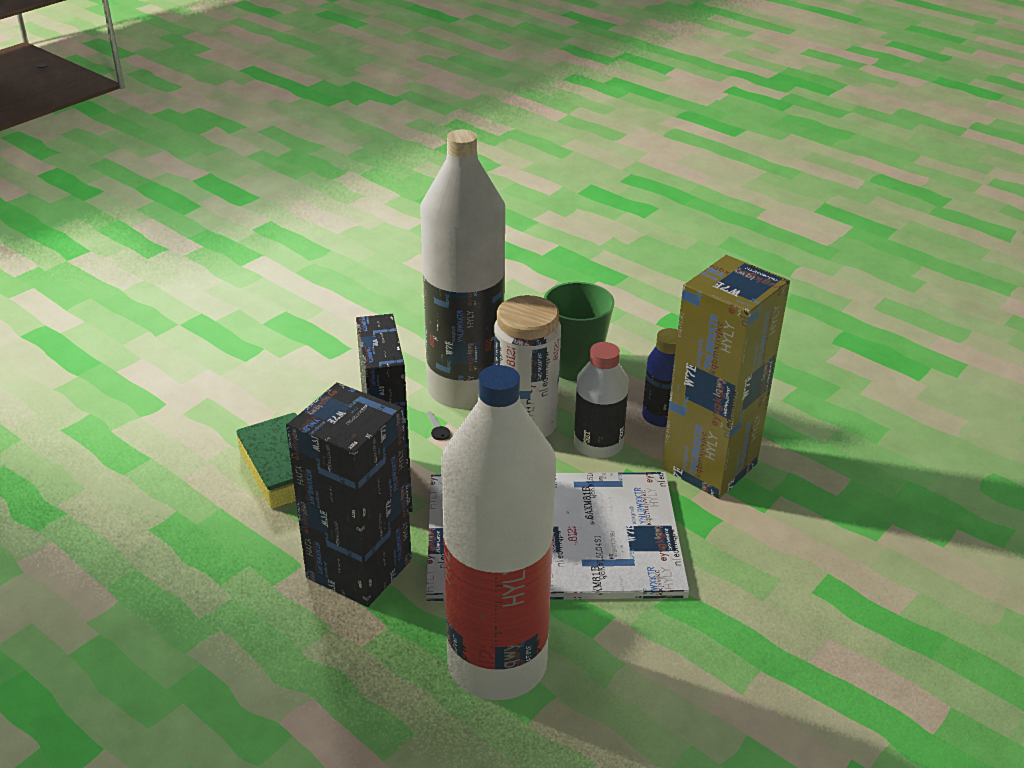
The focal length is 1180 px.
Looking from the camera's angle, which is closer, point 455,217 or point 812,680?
point 812,680

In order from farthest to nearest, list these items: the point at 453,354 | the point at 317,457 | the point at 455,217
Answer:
the point at 453,354, the point at 455,217, the point at 317,457

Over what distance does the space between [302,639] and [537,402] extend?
1.157 ft

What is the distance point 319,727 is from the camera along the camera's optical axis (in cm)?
98.6

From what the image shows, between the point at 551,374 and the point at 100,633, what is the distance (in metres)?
0.50

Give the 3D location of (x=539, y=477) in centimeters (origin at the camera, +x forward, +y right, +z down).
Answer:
(88.0, 2.0, 7.0)

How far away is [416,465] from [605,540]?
0.742 feet

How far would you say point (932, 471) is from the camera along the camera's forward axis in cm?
125.4

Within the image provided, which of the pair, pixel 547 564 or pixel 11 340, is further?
pixel 11 340

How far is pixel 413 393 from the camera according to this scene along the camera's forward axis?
135.1 cm

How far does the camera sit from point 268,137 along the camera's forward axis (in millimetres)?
1878

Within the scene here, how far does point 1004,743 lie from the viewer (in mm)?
981

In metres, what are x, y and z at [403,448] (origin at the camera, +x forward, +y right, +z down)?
(1.052, -0.096, 0.057)

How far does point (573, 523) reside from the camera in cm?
117.1

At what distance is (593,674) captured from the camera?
1033 millimetres

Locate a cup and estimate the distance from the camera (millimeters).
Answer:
[580,330], 1318 millimeters

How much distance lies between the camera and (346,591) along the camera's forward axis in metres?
1.09

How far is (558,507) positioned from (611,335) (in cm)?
32.7
